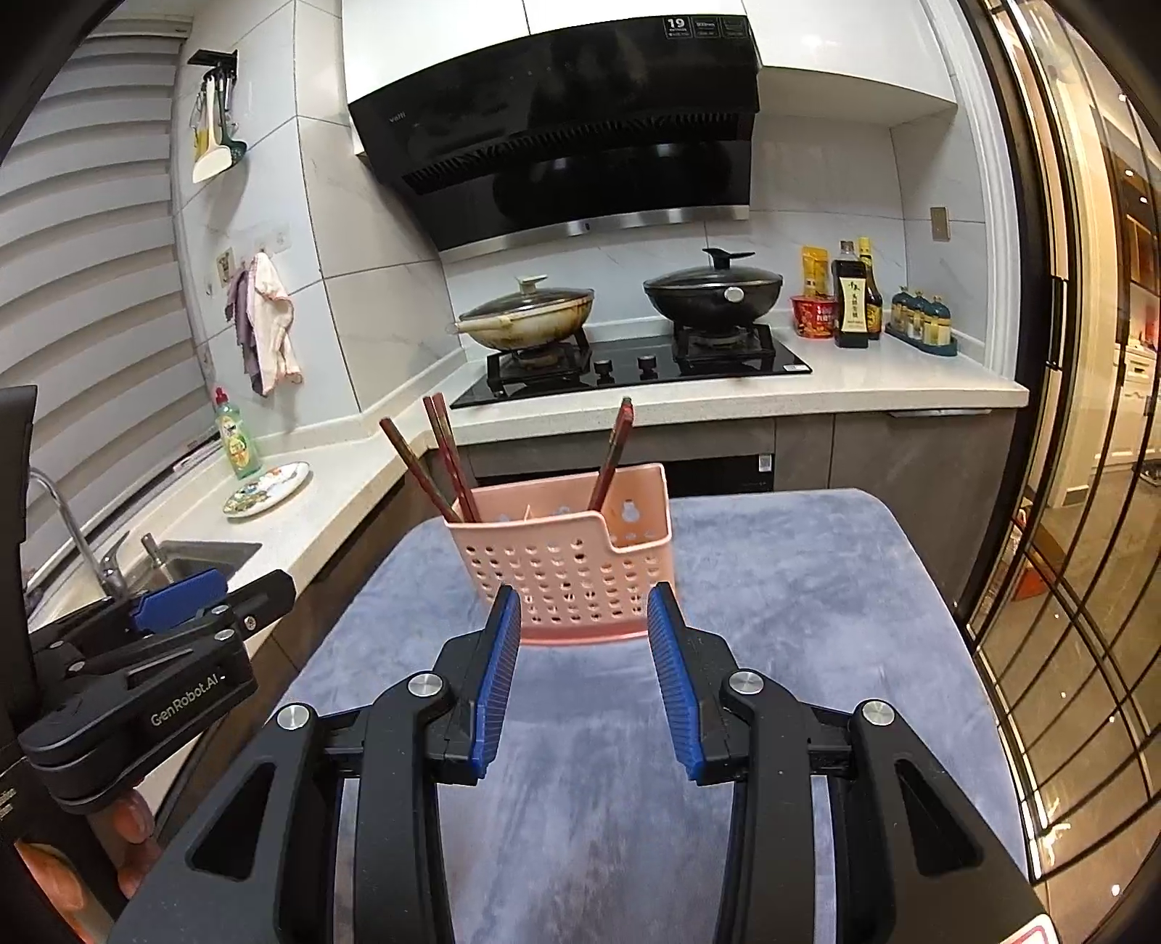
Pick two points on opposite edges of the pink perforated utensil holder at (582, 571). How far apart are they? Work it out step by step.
True size ≈ 17.9 cm
Edge pixels: (470, 574), (671, 546)
Apparent size = √((671 - 470)² + (574 - 546)²) = 203 px
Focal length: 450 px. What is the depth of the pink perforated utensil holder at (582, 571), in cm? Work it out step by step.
Distance = focal length · true size / apparent size = 450 · 17.9 / 203 = 39.7 cm
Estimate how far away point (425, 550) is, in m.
0.61
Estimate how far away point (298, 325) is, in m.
0.78
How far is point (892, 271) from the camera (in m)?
1.03
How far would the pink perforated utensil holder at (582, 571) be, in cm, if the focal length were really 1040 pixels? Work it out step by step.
Distance = focal length · true size / apparent size = 1040 · 17.9 / 203 = 91.7 cm
